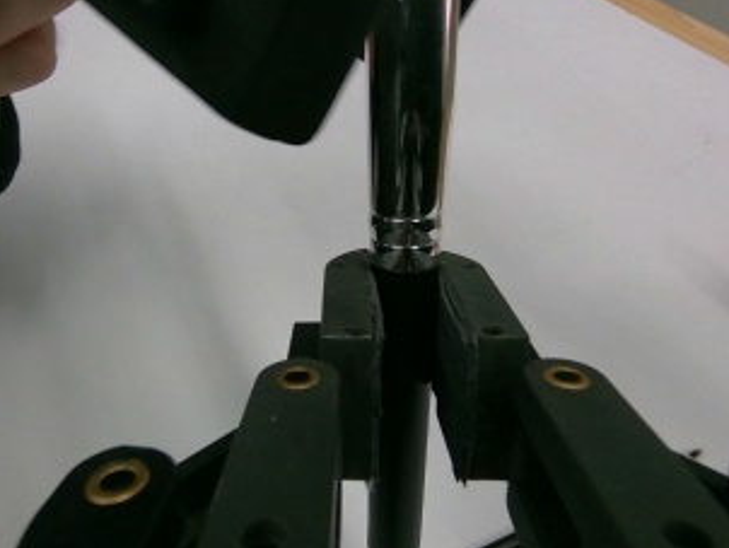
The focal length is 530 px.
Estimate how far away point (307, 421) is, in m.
0.062
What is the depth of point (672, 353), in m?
0.218
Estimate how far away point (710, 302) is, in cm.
23.7
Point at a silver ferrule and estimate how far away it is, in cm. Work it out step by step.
Pixel: (413, 44)
Edge pixels: (373, 118), (448, 123)
Span in the image = √((448 - 373)² + (123 - 118)²) = 75 px
Real span ≈ 1.2 cm
Depth = focal length × real span / span in the image = 530 × 1.2 / 75 = 8.5 cm
